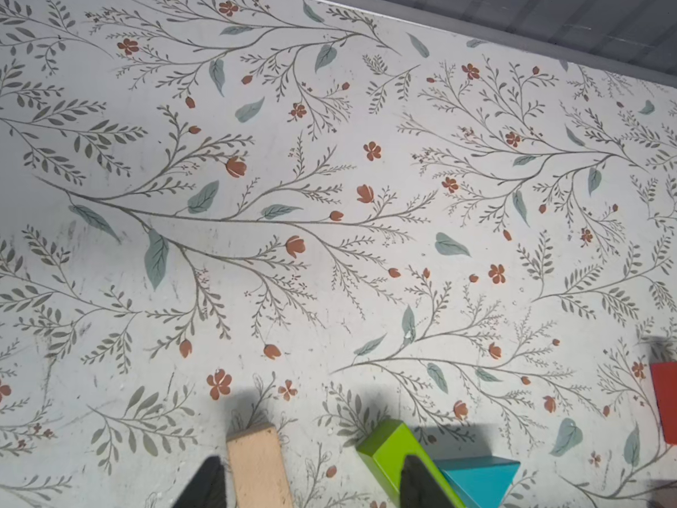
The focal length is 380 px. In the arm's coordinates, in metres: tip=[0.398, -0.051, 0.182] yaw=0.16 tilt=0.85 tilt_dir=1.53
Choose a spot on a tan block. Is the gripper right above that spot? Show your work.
Tan block: at (263, 494)
Spot straight below the gripper: (258, 438)
Offset right in the image ≈ 0.004 m
Offset up in the image ≈ -0.027 m
Image right, in the arm's axes = (cos(yaw), sin(yaw)) = (cos(0.16), sin(0.16)) = (0.987, 0.159)
Image up, in the arm's axes = (-sin(yaw), cos(yaw)) = (-0.159, 0.987)
Move = offset right × image right + offset up × image up = 0.004 × (0.987, 0.159) + (-0.027) × (-0.159, 0.987) = (0.008, -0.026) m
Goal = tip + move = (0.398, -0.051) + (0.008, -0.026) = (0.406, -0.077) m
Distance to move = √(0.008² + (-0.026)²) = 0.027 m
Lined up (within 0.02 m)? 0.027 ≥ 0.02, so no
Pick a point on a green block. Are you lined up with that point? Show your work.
Green block: at (390, 449)
Spot straight below the gripper: (258, 438)
Offset right in the image ≈ 0.079 m
Offset up in the image ≈ -0.008 m
Image right, in the arm's axes = (cos(yaw), sin(yaw)) = (cos(0.16), sin(0.16)) = (0.987, 0.159)
Image up, in the arm's axes = (-sin(yaw), cos(yaw)) = (-0.159, 0.987)
Move = offset right × image right + offset up × image up = 0.079 × (0.987, 0.159) + (-0.008) × (-0.159, 0.987) = (0.079, 0.005) m
Goal = tip + move = (0.398, -0.051) + (0.079, 0.005) = (0.477, -0.046) m
Distance to move = √(0.079² + 0.005²) = 0.079 m
Lined up (within 0.02 m)? 0.079 ≥ 0.02, so no
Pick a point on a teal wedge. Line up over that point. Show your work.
Teal wedge: at (479, 481)
Spot straight below the gripper: (258, 438)
Offset right in the image ≈ 0.138 m
Offset up in the image ≈ -0.025 m
Image right, in the arm's axes = (cos(yaw), sin(yaw)) = (cos(0.16), sin(0.16)) = (0.987, 0.159)
Image up, in the arm's axes = (-sin(yaw), cos(yaw)) = (-0.159, 0.987)
Move = offset right × image right + offset up × image up = 0.138 × (0.987, 0.159) + (-0.025) × (-0.159, 0.987) = (0.140, -0.003) m
Goal = tip + move = (0.398, -0.051) + (0.140, -0.003) = (0.538, -0.054) m
Distance to move = √(0.140² + (-0.003)²) = 0.140 m
Lined up to begin with (within 0.02 m)? 0.140 ≥ 0.02, so no
